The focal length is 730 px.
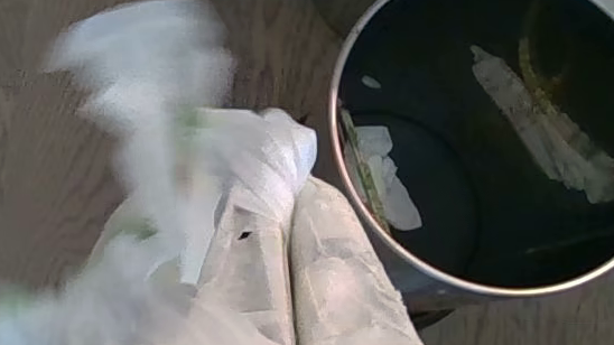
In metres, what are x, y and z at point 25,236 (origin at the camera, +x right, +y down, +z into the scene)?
(-0.270, 0.061, 0.663)

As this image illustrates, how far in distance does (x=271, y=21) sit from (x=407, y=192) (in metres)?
0.22

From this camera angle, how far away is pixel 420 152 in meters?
0.72

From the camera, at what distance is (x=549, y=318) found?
28.65 inches

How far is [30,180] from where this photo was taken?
0.68 m

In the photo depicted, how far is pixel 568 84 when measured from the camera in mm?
502

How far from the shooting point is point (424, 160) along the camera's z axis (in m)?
0.72

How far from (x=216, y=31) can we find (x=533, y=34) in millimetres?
345

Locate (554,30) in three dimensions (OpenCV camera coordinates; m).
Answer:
(0.150, -0.086, 0.484)

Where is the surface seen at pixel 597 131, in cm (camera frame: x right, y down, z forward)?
(18.2, -2.4, 49.4)

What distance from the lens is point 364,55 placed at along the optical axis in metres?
0.48

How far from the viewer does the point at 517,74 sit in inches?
20.74

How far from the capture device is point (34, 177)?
678 millimetres

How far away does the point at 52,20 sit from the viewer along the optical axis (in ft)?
2.37
